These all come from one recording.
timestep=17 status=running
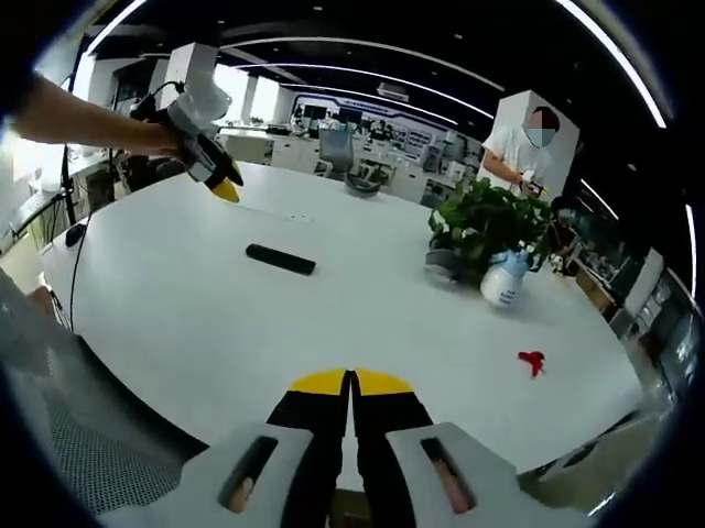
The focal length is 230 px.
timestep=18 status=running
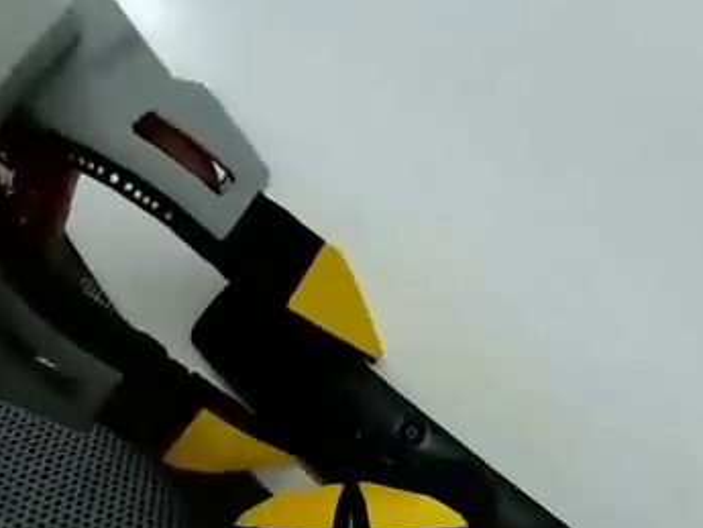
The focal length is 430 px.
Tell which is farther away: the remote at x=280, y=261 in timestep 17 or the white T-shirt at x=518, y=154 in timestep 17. white T-shirt
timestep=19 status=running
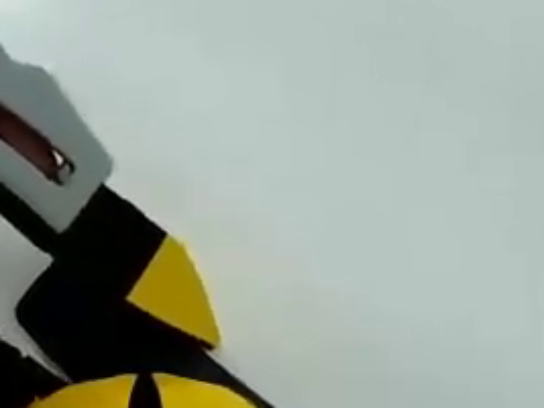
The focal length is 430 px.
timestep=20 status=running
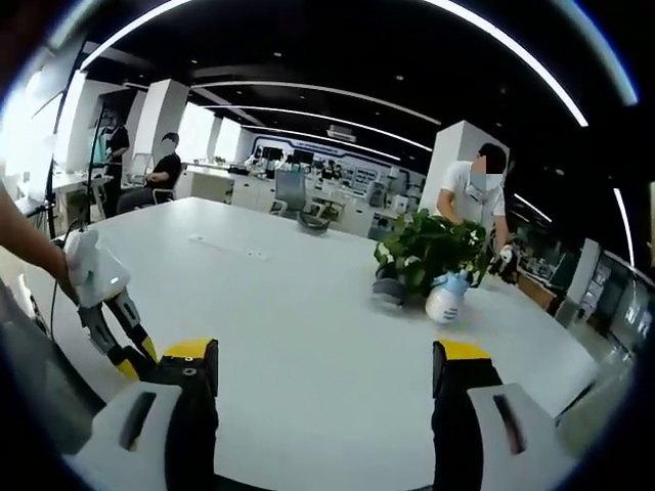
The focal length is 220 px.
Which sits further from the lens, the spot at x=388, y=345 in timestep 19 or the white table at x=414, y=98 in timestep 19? white table at x=414, y=98 in timestep 19
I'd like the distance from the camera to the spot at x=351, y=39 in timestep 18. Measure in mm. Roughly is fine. 230
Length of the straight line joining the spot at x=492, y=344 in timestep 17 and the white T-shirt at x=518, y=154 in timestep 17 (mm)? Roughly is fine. 1265
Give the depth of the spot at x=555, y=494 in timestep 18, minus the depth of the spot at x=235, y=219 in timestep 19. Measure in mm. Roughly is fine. -48
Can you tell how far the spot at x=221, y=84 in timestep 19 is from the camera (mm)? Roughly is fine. 206
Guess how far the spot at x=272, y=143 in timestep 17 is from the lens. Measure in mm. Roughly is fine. 2590
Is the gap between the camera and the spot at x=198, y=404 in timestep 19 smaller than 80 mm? No
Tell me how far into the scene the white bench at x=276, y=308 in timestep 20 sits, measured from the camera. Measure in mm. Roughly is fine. 482
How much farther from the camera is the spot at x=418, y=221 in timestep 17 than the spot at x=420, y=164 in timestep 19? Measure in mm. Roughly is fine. 708
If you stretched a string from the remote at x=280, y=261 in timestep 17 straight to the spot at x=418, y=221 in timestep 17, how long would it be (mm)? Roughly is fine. 627
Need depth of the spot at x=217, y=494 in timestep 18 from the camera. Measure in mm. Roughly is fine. 154
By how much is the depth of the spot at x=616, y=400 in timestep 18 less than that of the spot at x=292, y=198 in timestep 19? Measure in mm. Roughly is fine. 44
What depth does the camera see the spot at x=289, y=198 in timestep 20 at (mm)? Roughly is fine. 2580
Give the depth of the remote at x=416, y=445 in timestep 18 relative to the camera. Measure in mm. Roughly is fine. 146
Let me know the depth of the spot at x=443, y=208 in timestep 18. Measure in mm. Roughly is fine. 184
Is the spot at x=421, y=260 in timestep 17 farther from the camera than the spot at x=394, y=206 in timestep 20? No
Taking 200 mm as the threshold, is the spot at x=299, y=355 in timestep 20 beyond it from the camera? Yes
